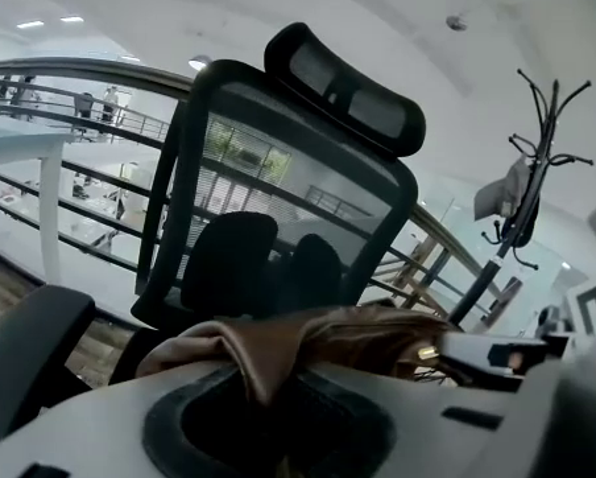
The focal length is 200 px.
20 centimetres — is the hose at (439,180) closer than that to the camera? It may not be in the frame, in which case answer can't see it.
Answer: can't see it
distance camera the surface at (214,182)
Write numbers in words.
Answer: thirty centimetres
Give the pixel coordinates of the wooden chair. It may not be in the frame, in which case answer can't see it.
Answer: can't see it
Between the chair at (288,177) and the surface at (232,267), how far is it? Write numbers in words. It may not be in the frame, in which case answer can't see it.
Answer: nineteen centimetres
